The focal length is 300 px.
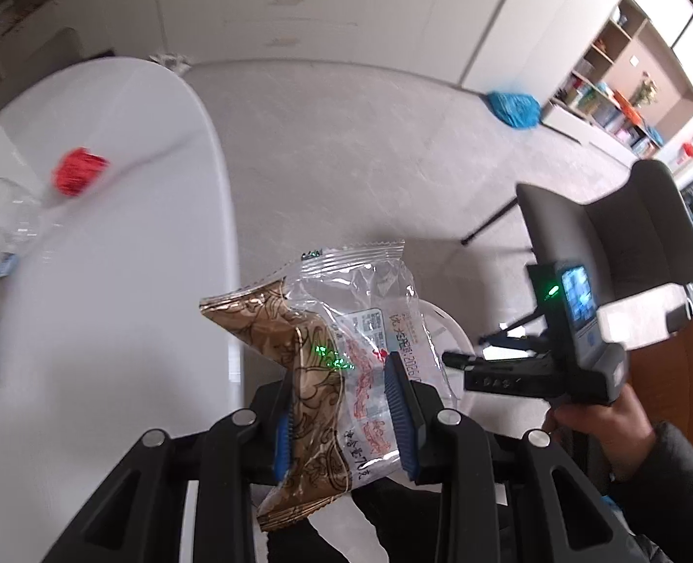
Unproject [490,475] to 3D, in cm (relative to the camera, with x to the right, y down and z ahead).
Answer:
(3.3, 4.4, 5.2)

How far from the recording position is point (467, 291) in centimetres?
115.4

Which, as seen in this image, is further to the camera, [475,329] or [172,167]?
[475,329]

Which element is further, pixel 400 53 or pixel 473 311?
pixel 400 53

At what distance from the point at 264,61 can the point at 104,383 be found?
82.00 inches

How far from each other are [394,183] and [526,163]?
105.5 cm

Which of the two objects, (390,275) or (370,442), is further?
(390,275)

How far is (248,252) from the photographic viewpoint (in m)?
1.056

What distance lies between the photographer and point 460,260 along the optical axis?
1.203 meters

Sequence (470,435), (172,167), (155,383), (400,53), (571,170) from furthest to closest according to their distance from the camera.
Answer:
(571,170)
(400,53)
(172,167)
(155,383)
(470,435)

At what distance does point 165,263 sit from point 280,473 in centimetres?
22.3

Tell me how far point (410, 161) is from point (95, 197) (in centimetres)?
136.7

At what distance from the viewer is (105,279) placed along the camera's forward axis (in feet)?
0.689

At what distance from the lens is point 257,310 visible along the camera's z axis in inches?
4.30

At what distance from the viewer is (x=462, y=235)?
125.1cm

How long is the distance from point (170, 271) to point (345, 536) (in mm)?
1032

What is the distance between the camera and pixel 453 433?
0.226 ft

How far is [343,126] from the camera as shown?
1.380 m

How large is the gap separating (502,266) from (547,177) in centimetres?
96.6

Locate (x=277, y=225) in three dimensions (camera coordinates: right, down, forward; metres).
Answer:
(-0.262, -0.217, 1.117)

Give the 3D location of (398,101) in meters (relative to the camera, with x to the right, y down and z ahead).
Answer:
(0.309, -1.081, 1.555)

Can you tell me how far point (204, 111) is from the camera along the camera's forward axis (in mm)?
301

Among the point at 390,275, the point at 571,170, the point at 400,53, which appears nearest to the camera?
the point at 390,275
